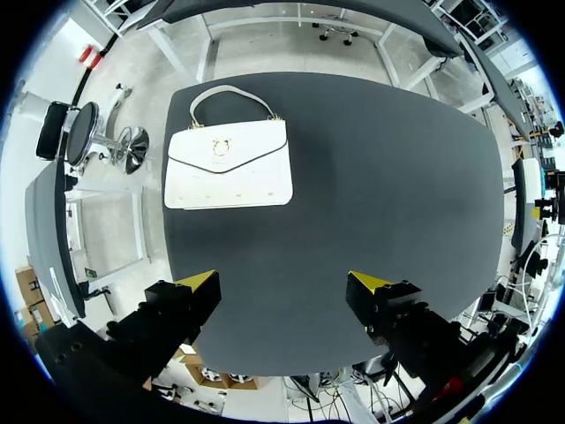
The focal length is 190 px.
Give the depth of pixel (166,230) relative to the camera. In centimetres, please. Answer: 31.8 centimetres
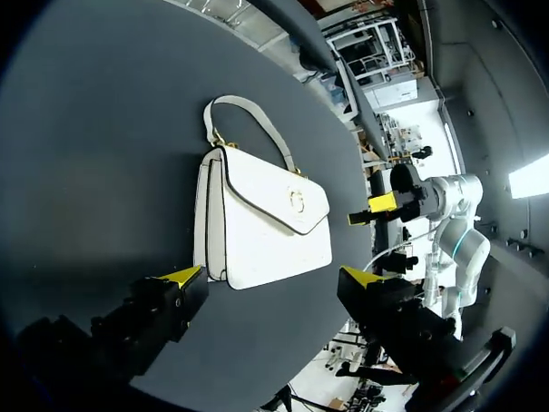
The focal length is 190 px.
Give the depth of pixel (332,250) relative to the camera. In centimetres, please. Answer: 43.3 centimetres
